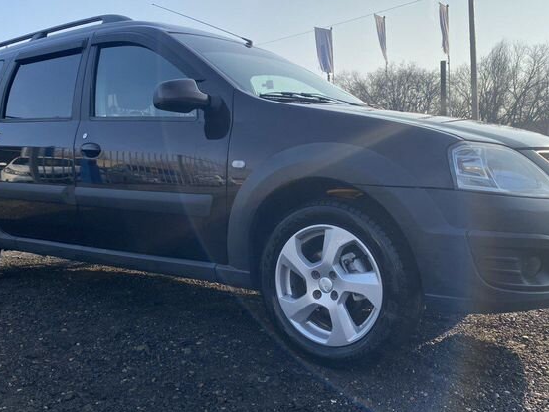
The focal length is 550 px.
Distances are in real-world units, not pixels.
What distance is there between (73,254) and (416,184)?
2447 mm

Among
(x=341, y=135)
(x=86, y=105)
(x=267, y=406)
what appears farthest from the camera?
(x=86, y=105)

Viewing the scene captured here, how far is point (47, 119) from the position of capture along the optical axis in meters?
3.82

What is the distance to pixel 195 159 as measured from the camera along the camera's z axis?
120 inches

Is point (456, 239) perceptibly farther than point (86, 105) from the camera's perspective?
No

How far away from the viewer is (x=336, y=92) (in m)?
3.97

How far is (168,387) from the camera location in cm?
244

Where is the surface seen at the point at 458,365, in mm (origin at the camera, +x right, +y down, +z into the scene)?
(900, 779, 2681)

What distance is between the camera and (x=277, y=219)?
293 cm

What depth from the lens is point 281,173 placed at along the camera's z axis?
9.01 feet

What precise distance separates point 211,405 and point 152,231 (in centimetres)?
130

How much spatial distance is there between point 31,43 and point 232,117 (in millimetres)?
2311

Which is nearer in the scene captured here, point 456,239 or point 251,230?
point 456,239

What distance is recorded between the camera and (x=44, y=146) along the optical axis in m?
3.74

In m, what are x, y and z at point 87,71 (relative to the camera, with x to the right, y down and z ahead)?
(-1.28, -0.92, 3.69)

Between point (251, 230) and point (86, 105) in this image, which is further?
point (86, 105)

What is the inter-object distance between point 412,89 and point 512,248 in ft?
172

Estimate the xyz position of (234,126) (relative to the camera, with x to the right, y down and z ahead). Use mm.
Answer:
(-218, -428, 2947)

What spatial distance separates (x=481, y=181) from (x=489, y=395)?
0.92m

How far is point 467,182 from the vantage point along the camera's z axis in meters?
2.39

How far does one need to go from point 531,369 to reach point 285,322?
1.20m

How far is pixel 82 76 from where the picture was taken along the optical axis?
12.2 ft

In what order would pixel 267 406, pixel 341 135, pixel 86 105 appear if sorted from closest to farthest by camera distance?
1. pixel 267 406
2. pixel 341 135
3. pixel 86 105
